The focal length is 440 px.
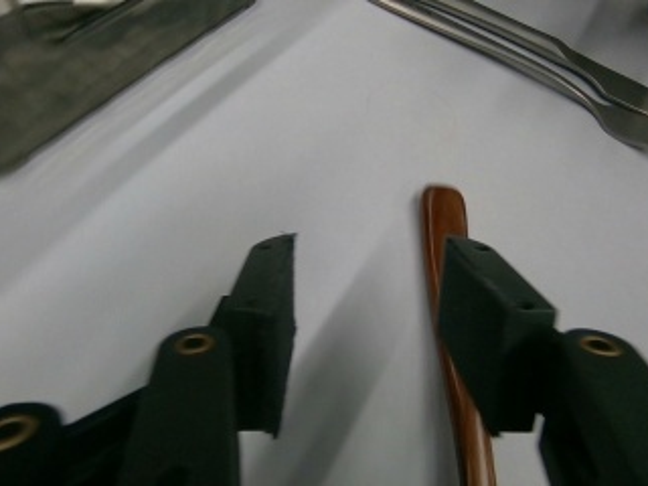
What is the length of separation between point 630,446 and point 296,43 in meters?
0.195

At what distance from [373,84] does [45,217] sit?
5.40 inches

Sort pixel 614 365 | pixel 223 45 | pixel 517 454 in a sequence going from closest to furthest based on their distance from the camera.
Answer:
pixel 614 365, pixel 517 454, pixel 223 45

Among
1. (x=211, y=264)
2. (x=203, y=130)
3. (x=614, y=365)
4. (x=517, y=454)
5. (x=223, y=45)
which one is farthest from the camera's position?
(x=223, y=45)

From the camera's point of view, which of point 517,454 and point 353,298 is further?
point 353,298

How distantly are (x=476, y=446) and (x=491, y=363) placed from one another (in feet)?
0.183

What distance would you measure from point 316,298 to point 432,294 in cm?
3.8

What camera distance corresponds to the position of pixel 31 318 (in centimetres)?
12.3

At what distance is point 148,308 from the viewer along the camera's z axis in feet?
0.422

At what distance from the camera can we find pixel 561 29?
0.770 feet

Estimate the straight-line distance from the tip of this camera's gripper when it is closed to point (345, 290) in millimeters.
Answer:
29

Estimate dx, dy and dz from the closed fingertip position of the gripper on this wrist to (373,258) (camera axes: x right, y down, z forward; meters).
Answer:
(0.005, -0.001, 0.035)

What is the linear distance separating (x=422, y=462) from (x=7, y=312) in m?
0.122

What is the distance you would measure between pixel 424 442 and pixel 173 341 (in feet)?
0.269

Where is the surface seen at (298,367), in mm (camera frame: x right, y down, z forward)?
(-7, 36, 125)

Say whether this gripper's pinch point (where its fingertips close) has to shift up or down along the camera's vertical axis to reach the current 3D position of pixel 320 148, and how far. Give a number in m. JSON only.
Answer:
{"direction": "up", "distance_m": 0.043}

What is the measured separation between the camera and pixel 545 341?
0.070 metres

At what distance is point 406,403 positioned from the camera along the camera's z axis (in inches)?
4.89

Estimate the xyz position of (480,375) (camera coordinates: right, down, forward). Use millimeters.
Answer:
(28, 24, 79)

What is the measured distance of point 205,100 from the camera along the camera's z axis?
17.4cm

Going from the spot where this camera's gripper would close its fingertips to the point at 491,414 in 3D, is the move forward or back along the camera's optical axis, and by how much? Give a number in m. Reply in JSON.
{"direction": "back", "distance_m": 0.037}

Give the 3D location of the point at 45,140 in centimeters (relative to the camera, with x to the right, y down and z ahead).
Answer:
(-9.5, -3.5, 14.9)

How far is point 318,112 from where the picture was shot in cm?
17.9

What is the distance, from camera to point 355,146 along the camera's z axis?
0.172 meters

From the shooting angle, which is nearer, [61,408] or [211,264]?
[61,408]

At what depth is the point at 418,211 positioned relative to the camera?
6.28 inches

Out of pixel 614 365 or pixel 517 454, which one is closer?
pixel 614 365
